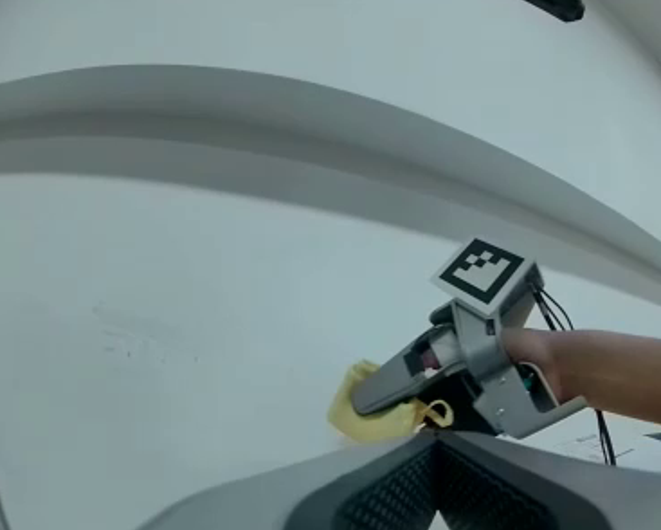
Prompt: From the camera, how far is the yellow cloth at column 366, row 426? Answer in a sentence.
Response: From the viewpoint of this photo, the yellow cloth at column 366, row 426 is 8.0in away.

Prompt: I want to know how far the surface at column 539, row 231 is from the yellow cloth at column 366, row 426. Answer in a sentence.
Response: Taking depth into account, the surface at column 539, row 231 and the yellow cloth at column 366, row 426 are 28.4in apart.

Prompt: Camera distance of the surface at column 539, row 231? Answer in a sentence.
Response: From the viewpoint of this photo, the surface at column 539, row 231 is 24.0in away.

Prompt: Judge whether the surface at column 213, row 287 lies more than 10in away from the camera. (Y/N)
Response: Y.

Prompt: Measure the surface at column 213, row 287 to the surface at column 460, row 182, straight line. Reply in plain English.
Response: Straight-line distance, the surface at column 213, row 287 to the surface at column 460, row 182: 23.5in.

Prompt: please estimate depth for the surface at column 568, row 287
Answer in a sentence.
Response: The z-distance from the camera to the surface at column 568, row 287 is 22.8in.

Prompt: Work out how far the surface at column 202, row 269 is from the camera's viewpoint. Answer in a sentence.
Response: The range from the camera to the surface at column 202, row 269 is 21.5in.

